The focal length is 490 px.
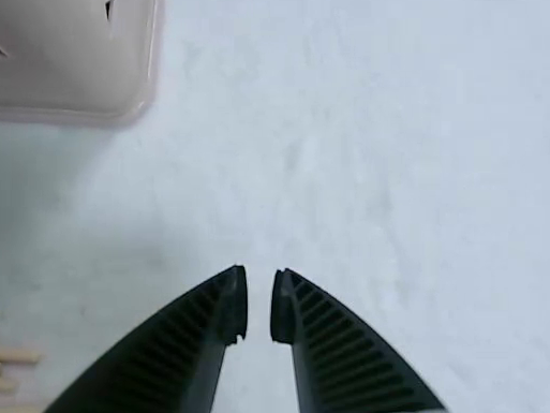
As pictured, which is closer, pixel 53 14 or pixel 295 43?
pixel 53 14

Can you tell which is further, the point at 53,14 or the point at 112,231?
the point at 112,231

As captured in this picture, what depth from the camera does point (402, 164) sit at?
19.4cm

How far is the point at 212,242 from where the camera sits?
18.9cm

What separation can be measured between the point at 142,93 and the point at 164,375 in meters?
0.13

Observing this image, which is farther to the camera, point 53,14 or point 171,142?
point 171,142

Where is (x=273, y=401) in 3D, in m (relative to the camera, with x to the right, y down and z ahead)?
(0.000, 0.073, 0.182)

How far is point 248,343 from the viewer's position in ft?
0.61

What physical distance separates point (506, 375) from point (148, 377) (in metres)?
0.15

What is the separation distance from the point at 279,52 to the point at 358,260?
8.9 cm

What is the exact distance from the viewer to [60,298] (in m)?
0.19

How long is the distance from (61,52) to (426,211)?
0.455 feet

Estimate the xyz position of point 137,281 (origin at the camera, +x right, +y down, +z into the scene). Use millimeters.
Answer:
(-53, 29, 187)

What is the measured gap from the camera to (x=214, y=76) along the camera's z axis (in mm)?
198

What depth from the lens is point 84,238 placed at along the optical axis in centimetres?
18.9

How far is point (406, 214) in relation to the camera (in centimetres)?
19.1

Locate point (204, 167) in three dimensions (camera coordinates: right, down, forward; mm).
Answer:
(-28, -15, 193)

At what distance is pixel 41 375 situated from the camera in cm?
18.2

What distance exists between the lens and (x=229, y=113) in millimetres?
196

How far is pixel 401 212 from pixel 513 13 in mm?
94

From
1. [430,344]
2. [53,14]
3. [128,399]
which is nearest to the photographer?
[128,399]

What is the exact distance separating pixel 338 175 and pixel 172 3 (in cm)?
9.8

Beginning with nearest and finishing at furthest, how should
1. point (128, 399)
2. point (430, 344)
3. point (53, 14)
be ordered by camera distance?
point (128, 399) → point (53, 14) → point (430, 344)
